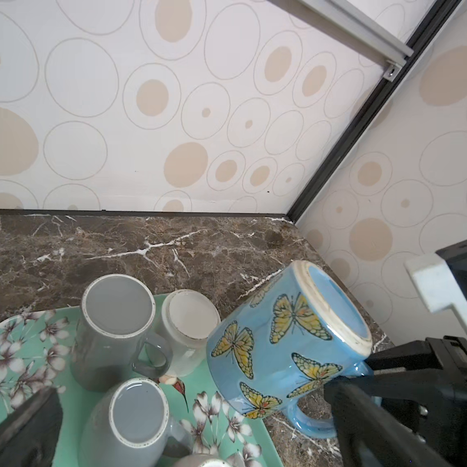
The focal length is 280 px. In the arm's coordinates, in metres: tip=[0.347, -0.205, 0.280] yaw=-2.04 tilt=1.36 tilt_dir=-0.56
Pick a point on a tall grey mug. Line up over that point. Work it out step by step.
Tall grey mug: at (119, 306)
Going straight down, the gripper lands: below the image
Error right in the image ≈ -0.025 m
Error up in the image ≈ 0.141 m
Image right, in the arm's axes = (cos(yaw), sin(yaw)) = (cos(-2.04), sin(-2.04)) = (-0.452, -0.892)
Image up, in the arm's axes = (-sin(yaw), cos(yaw)) = (0.892, -0.452)
Move = error right × image right + error up × image up = -0.025 × (-0.452, -0.892) + 0.141 × (0.892, -0.452) = (0.137, -0.041) m
Target = tip + move = (0.347, -0.205) + (0.137, -0.041) = (0.484, -0.246) m
Distance to move = √(0.137² + (-0.041)²) = 0.143 m
Lined up already (within 0.02 m)? 0.143 ≥ 0.02, so no
